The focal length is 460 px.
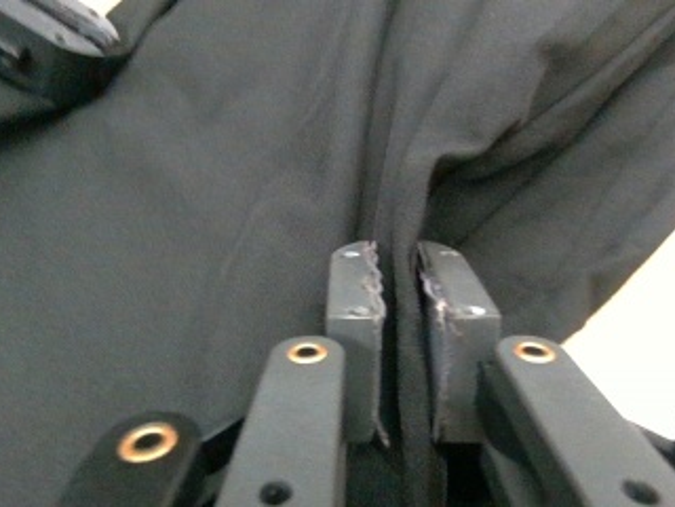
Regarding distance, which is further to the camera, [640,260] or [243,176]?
[243,176]

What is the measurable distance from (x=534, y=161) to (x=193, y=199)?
11.0cm

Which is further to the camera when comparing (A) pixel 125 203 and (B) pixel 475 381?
(A) pixel 125 203

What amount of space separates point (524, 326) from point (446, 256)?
0.031 metres

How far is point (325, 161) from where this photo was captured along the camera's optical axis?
148 millimetres

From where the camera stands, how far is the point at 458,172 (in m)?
0.122

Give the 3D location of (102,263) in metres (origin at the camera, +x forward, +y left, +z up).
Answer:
(0.146, 0.074, -0.003)

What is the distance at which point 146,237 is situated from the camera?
0.151m

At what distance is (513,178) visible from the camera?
131mm

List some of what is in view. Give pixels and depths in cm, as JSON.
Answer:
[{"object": "trousers", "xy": [171, 212], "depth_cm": 15.5}]

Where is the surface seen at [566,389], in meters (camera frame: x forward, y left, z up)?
(0.059, -0.030, -0.018)

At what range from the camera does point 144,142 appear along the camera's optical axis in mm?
172

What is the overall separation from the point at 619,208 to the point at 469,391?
0.081 meters

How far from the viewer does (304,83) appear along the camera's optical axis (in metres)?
0.174

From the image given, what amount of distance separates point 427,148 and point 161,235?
3.53 inches

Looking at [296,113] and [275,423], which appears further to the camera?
[296,113]

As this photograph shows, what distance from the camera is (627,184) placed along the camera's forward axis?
124mm

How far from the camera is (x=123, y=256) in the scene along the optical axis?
14.7cm
